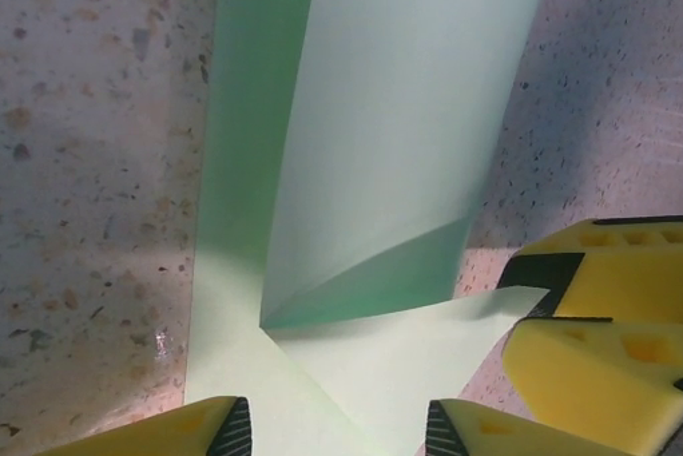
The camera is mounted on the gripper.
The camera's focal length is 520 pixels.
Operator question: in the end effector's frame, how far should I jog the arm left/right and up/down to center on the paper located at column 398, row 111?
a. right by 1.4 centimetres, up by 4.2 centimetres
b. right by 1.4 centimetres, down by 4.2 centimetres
a
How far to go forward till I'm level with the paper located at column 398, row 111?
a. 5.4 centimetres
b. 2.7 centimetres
a
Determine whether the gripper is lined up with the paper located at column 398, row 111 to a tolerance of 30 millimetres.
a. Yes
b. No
b
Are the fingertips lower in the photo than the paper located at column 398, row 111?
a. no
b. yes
b
